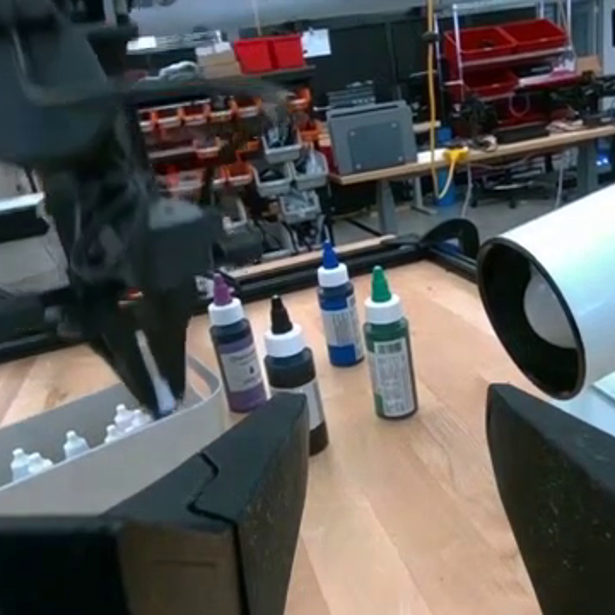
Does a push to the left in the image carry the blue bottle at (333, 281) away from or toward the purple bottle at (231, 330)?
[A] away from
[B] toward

B

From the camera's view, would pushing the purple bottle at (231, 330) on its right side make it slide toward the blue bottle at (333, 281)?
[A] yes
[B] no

B

